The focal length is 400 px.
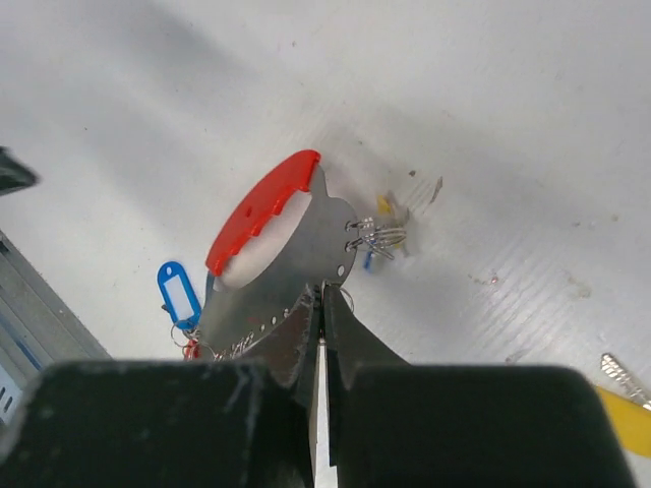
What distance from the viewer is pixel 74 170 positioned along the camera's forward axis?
0.986ft

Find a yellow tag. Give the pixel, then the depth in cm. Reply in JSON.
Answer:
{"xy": [625, 416], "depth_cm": 18.9}

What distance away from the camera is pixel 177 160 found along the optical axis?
0.271 metres

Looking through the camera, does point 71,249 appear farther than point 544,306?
Yes

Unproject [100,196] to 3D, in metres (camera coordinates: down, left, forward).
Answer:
(-0.037, 0.169, 0.292)

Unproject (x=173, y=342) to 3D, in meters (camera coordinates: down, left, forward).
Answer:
(0.066, 0.106, 0.272)

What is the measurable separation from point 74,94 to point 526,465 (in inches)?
14.48

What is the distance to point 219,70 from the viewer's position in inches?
10.27

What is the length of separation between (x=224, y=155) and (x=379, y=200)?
0.355 feet

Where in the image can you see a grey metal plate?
[295,275]

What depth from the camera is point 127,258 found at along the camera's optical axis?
11.21 inches

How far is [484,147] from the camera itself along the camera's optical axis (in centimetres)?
21.0

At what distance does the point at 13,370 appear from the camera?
1.062ft

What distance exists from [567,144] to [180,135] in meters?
0.234

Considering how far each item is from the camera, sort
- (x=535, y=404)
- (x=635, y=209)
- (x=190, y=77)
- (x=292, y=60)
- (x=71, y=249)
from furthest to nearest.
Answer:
(x=71, y=249)
(x=190, y=77)
(x=292, y=60)
(x=635, y=209)
(x=535, y=404)

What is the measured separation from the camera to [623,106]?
0.190m

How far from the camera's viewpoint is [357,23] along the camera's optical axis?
231mm

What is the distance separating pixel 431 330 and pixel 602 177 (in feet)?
0.377

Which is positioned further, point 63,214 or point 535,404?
point 63,214
